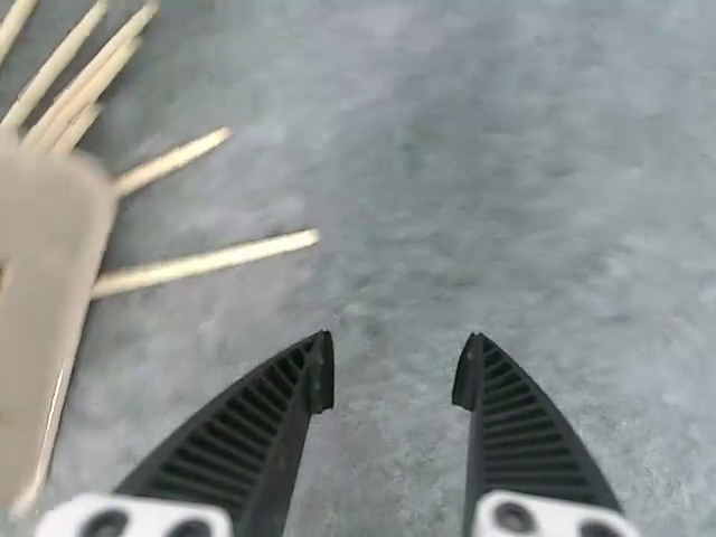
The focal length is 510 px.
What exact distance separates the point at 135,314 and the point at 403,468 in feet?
0.398

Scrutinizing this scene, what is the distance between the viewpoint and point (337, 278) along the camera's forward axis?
19.6 cm

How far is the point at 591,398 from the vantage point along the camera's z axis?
0.632 ft

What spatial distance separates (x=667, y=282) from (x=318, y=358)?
140 millimetres

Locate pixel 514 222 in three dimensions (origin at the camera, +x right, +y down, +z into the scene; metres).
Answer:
(0.060, -0.016, 0.191)

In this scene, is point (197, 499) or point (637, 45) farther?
point (637, 45)

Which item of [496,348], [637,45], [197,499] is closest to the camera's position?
[197,499]

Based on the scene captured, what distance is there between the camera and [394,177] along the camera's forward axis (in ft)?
0.629

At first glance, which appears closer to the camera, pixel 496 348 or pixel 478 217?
pixel 496 348

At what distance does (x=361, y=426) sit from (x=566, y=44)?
0.162 metres

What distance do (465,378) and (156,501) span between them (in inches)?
2.88

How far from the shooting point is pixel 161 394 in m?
0.204

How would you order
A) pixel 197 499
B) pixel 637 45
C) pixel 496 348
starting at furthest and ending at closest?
1. pixel 637 45
2. pixel 496 348
3. pixel 197 499

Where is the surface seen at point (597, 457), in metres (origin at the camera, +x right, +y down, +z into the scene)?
(0.093, 0.073, 0.194)

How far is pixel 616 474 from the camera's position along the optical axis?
19.4 cm

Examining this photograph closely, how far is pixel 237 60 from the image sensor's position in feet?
0.628

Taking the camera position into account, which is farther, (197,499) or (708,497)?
(708,497)

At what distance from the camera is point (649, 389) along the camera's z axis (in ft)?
0.626

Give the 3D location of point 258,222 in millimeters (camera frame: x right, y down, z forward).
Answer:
(-36, -16, 196)

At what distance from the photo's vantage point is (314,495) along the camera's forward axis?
203 millimetres

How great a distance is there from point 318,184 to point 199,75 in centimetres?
6.0

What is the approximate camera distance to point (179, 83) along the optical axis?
193mm

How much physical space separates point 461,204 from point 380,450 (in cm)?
10.1
